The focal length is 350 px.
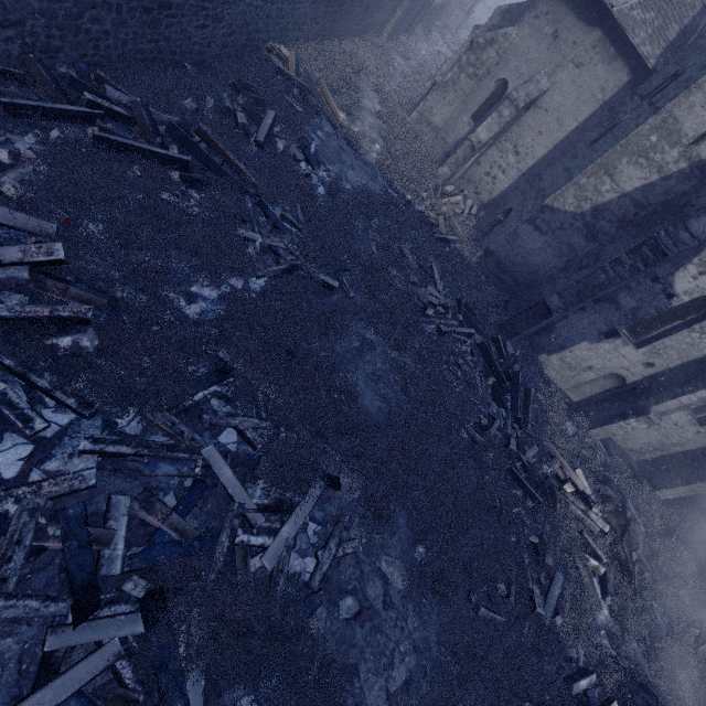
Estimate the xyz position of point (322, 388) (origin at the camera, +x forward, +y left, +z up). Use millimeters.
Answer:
(6395, 550, -649)

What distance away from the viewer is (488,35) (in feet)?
46.5

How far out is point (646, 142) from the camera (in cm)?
1013

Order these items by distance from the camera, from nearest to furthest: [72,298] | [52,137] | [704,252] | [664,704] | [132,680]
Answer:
[132,680]
[72,298]
[52,137]
[664,704]
[704,252]

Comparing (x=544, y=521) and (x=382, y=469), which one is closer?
(x=382, y=469)

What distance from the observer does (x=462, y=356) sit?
10.1 metres

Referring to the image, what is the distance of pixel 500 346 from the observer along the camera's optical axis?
1105cm

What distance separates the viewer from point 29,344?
4.35m

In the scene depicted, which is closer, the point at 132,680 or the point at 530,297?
the point at 132,680

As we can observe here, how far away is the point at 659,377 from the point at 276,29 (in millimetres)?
16952

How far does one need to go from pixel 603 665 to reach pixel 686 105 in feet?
45.9

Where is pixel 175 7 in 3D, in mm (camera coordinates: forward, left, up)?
(7379, 3701, 7229)

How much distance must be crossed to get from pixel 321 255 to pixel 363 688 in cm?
767

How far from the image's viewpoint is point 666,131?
986cm

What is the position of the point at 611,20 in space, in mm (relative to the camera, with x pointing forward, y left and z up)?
(11570, -8479, 10901)

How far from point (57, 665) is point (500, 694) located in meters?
6.50

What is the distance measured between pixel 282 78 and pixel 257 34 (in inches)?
47.7

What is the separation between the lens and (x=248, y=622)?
4.27 m

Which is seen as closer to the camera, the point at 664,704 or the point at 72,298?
the point at 72,298

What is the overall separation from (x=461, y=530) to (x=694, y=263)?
9.68 meters

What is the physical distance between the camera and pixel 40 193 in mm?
5125

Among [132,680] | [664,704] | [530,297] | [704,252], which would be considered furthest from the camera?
[530,297]

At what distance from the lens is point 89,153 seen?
5.80 meters
